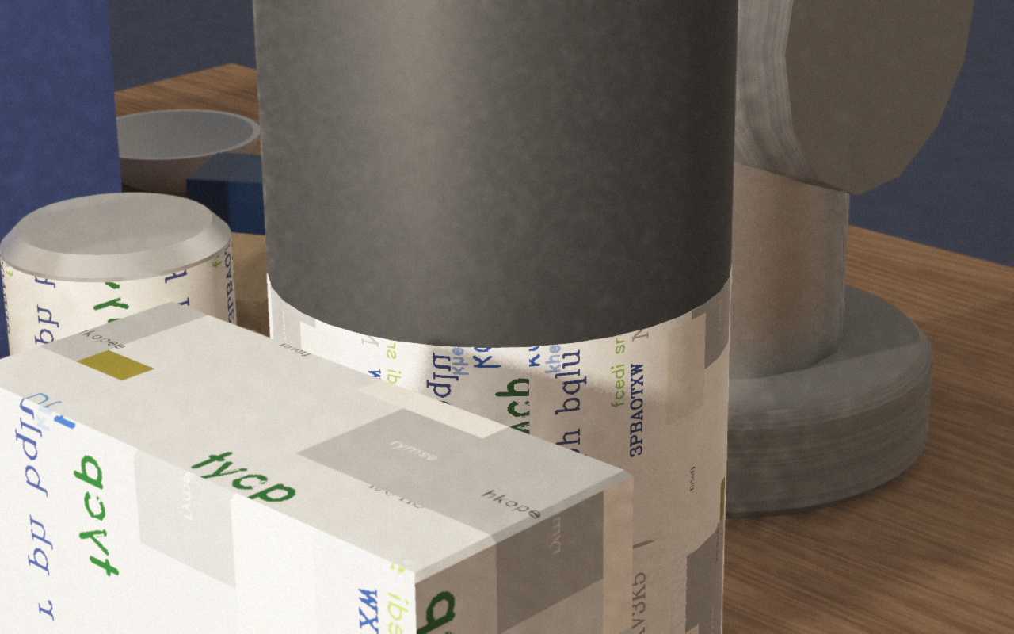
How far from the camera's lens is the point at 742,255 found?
659mm

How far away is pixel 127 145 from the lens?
0.997 metres

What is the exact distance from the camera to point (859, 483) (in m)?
0.668

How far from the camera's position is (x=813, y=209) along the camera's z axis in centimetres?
66.2

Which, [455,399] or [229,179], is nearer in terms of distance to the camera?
[455,399]

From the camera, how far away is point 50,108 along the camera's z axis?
720mm

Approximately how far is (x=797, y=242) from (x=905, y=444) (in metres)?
0.073

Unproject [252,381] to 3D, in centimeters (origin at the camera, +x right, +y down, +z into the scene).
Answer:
(-3.4, 0.9, 29.5)

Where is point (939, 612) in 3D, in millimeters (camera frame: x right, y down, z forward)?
(119, 82, 608)

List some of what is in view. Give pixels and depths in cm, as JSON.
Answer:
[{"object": "bowl", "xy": [177, 142], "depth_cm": 100.7}]

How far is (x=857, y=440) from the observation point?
26.05 inches

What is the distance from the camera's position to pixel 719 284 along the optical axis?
0.403 meters

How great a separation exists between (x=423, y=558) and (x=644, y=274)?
144 millimetres

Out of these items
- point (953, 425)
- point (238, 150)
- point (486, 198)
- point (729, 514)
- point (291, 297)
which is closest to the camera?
point (486, 198)

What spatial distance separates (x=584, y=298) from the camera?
379 millimetres

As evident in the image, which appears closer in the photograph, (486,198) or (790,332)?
(486,198)

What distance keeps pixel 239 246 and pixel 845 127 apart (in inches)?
11.07

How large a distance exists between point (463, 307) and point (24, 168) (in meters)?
0.372
